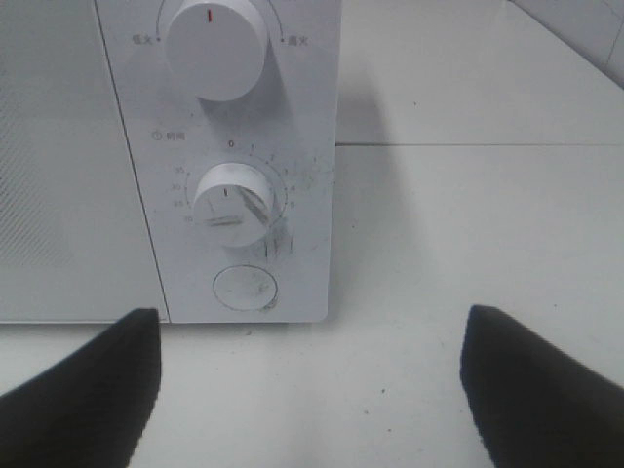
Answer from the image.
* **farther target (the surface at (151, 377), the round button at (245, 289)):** the round button at (245, 289)
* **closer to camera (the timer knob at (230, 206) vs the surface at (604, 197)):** the timer knob at (230, 206)
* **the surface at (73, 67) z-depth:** 0.201 m
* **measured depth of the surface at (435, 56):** 0.745 m
